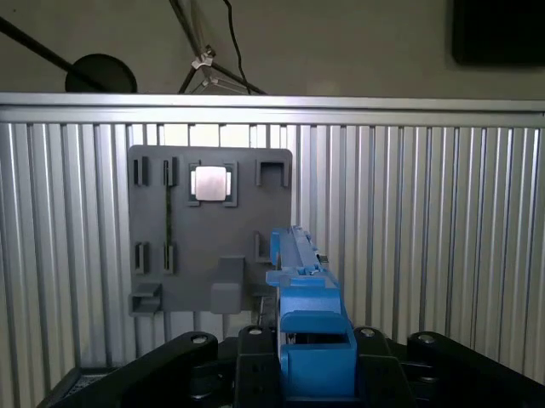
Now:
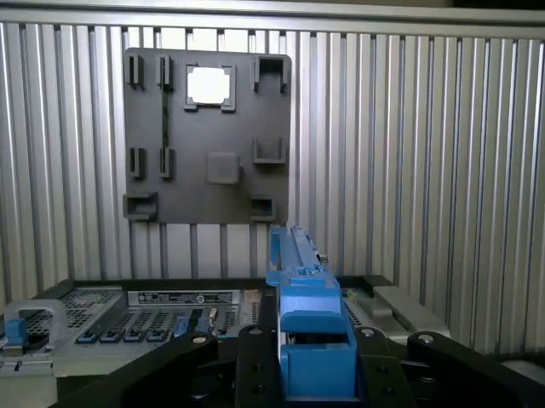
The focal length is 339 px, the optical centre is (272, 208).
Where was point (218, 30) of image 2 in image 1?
[220, 124]
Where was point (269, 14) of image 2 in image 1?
[270, 107]
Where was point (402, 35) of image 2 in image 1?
[400, 126]
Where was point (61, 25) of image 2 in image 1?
[67, 123]
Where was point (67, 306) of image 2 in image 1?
hidden
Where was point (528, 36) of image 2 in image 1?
[523, 125]
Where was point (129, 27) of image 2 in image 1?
[132, 124]
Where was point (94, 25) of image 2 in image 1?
[98, 123]
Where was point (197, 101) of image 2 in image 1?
[200, 198]
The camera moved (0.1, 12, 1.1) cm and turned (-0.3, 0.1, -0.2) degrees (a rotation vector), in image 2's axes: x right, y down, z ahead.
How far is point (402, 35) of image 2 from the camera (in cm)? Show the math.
Match in image 1: (400, 126)
Lens distortion: small
Corrected for the turn = (400, 126) rotated by (0.3, -0.1, 0.2) degrees = (400, 125)
Disparity in y = 125 - 35 = 90 px
Pixels from centre = 125 - 208 = -83 px
Depth = (focal length * move down - pixels from centre * move ahead) / disparity = (339 * 12 - (-83) * 1.1) / 90 = (4068 - (-91.3)) / 90 = 4159.3 / 90 = 46.2 cm
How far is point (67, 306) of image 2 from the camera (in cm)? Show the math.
Match in image 1: hidden, so can't triangulate
Estimated depth ≈ 37.5 cm
